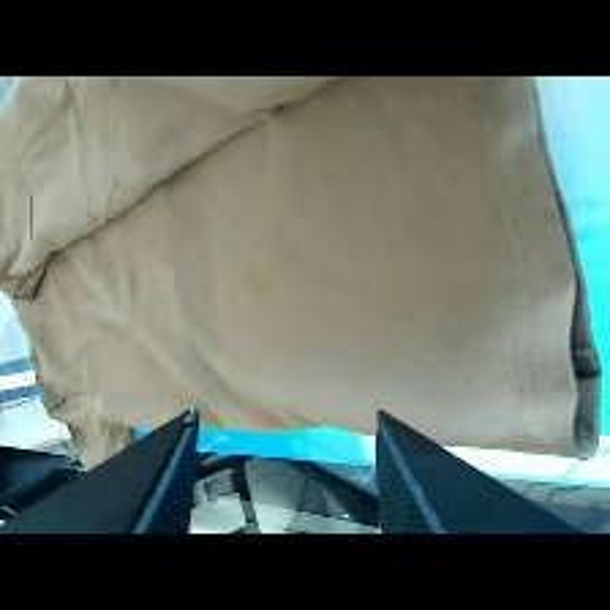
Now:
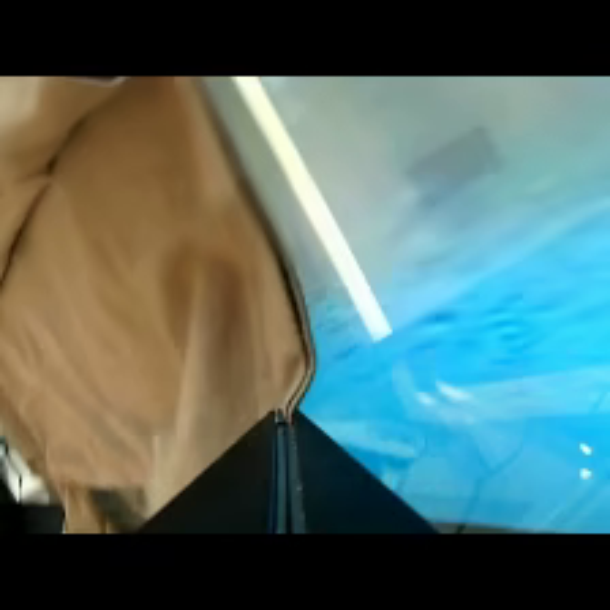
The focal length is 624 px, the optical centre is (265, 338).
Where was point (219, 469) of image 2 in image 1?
on the gripper
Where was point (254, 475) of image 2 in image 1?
on the gripper
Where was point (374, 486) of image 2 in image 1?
on the gripper
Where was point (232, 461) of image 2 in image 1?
on the gripper
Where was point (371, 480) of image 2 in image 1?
on the gripper
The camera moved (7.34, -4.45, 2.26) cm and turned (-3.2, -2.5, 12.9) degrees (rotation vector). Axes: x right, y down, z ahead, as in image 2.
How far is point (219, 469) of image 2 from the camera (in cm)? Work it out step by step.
In image 1: it moves with the camera, so can't triangulate
Depth ≈ 14.9 cm
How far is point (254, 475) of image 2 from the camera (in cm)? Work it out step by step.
In image 1: it moves with the camera, so can't triangulate
Depth ≈ 14.7 cm
